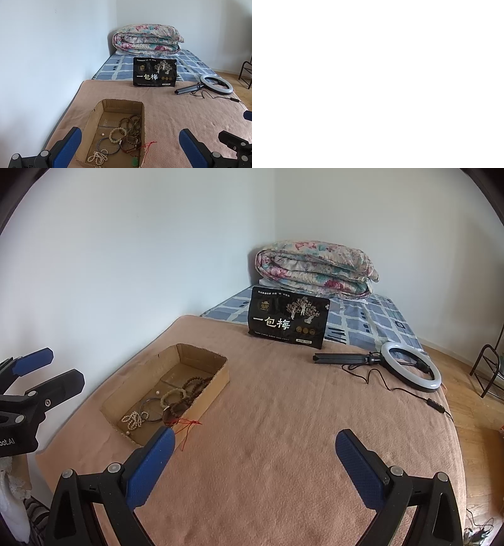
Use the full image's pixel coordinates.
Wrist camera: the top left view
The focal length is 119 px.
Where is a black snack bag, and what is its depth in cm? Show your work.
Location: (155, 73)
Endpoints: (154, 86), (155, 58)
Apparent size = √((155 − 154)² + (86 − 58)²) = 28 px
True size ≈ 15.0 cm
Depth = focal length × true size / apparent size = 119 × 15.0 / 28 = 63.8 cm
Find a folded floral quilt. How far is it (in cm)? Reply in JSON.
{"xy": [148, 40], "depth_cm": 111.2}
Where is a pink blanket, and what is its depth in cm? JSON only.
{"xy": [167, 120], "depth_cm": 43.4}
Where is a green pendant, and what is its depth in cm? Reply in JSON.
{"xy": [135, 161], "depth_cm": 29.8}
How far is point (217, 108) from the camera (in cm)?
46.2
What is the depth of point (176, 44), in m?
1.098
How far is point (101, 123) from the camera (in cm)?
41.9
